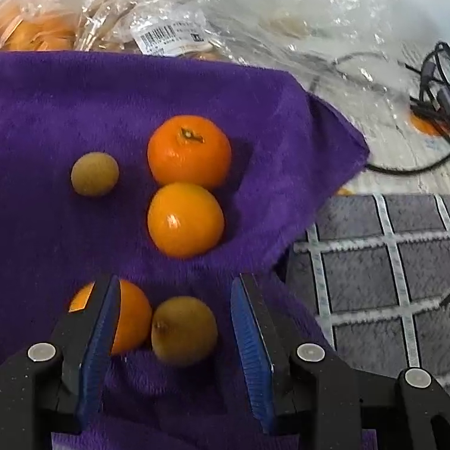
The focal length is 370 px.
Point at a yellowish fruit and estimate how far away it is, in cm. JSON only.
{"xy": [184, 330], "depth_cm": 12.7}
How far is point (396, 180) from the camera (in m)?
0.20
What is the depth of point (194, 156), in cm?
17.0
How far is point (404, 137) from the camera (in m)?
0.22
